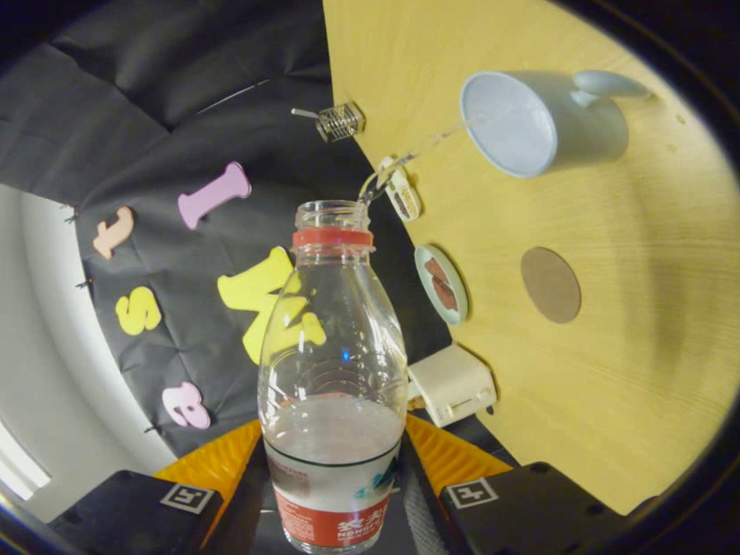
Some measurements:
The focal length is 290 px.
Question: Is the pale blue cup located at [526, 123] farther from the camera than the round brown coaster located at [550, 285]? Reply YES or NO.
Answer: NO

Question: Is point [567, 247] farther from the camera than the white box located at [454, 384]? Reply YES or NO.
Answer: NO

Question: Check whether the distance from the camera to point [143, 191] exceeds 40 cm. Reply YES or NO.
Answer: YES

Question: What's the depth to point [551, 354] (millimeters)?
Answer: 313 mm

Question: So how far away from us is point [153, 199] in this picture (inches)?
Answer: 33.5 in

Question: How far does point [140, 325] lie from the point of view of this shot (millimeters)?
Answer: 891 mm

